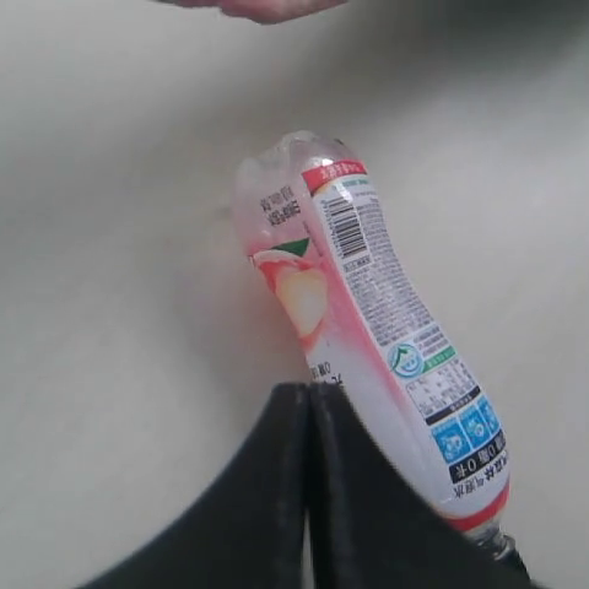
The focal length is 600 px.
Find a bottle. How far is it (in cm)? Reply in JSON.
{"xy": [308, 221], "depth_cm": 24.3}
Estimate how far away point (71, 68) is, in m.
0.309
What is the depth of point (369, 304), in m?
0.241
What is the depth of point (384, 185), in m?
0.328
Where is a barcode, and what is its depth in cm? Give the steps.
Location: (344, 221)
Endpoints: (335, 198), (354, 254)
Span in pixels = sqrt((354 - 335)**2 + (254 - 198)**2) = 59 px
Real span ~ 2.4 cm
Distance from the camera = focal length * real span / span in pixels = 600 * 2.4 / 59 = 24.4 cm
